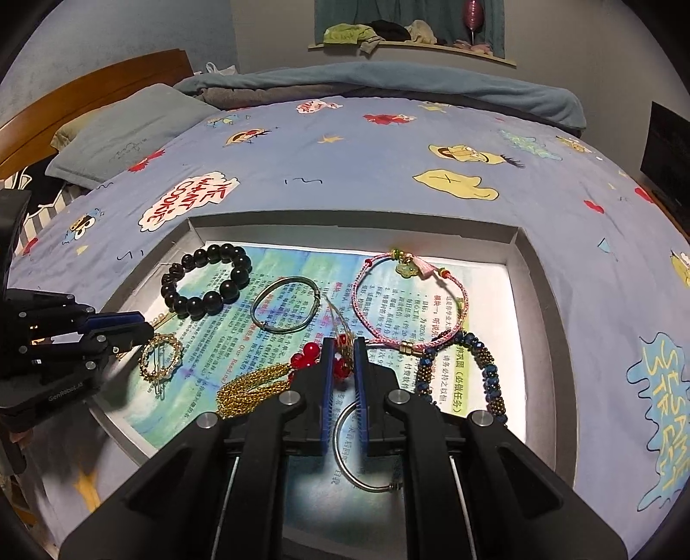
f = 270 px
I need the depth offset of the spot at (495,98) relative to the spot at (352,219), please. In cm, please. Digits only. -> 47.9
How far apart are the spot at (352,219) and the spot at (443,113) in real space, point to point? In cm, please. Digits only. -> 66.1
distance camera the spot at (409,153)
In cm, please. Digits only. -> 35.8
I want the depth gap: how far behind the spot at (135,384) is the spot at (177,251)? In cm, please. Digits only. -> 8.8
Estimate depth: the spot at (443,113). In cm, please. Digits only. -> 60.1
